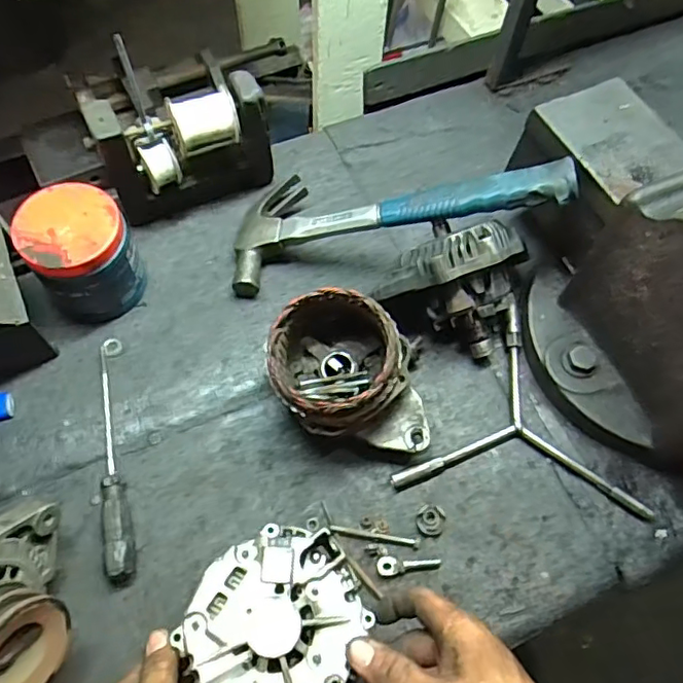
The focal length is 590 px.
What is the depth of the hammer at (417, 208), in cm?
57.2
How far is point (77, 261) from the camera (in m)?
0.52
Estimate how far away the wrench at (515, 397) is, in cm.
56.5
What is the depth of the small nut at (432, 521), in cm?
51.9
